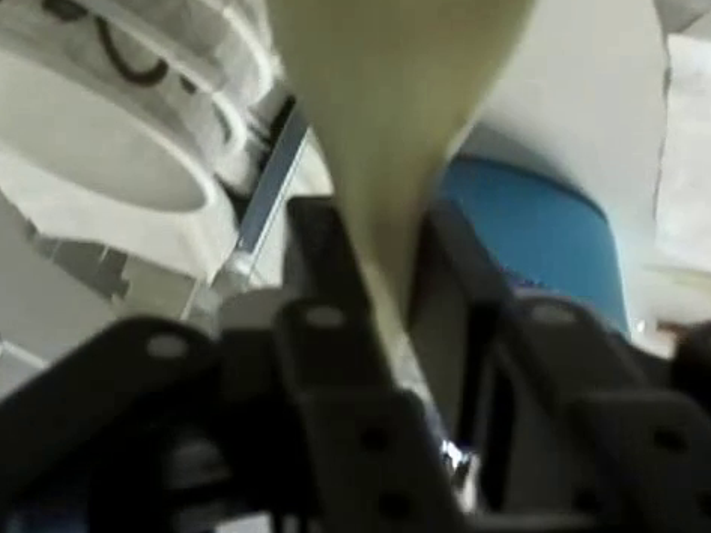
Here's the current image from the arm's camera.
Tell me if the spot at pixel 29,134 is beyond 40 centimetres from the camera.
No

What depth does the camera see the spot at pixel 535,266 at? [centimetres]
~61.1 centimetres

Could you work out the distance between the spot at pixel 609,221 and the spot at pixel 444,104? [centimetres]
~53.1 centimetres

